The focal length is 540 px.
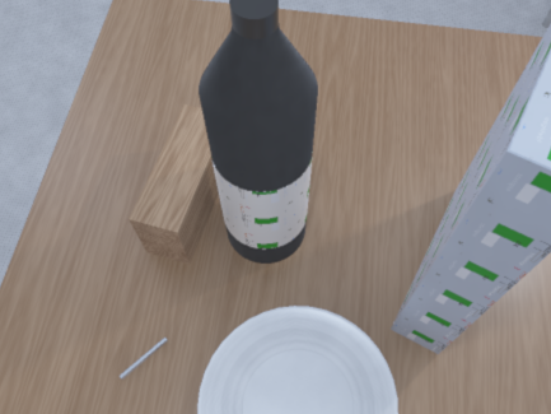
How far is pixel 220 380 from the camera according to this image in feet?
1.68

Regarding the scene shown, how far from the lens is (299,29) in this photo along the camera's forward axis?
74.8cm

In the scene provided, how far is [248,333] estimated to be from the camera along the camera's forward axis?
0.53m

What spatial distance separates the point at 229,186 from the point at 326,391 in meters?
0.22

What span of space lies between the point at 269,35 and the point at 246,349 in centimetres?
31.2

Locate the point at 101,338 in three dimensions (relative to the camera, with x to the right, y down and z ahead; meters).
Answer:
(-0.173, 0.131, 0.548)

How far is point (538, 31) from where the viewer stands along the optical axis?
1.78m

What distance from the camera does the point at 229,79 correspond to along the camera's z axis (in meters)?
0.36

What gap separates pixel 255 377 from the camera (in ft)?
1.72

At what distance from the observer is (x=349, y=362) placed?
20.63 inches

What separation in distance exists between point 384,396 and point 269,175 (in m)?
0.24

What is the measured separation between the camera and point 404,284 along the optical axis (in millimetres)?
571

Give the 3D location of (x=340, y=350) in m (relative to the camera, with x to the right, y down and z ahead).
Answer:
(0.064, 0.142, 0.529)

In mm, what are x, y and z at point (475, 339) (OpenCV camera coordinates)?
(205, 136, 542)

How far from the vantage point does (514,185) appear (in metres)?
0.28

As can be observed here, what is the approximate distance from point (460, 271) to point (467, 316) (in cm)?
7.1
